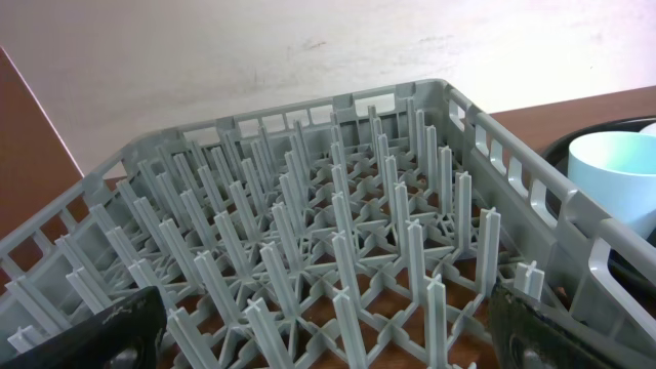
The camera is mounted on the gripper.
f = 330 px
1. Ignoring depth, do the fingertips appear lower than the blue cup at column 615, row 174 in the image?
Yes.
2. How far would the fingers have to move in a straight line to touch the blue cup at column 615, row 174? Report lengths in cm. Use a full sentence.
Right now, the blue cup at column 615, row 174 is 26.9 cm from the gripper tips.
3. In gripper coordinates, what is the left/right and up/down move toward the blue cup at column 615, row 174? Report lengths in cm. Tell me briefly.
You'd move 21.7 cm right and 3.0 cm down.
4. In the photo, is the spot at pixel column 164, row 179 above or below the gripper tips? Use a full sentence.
In the photo, the spot at pixel column 164, row 179 is above the gripper tips.
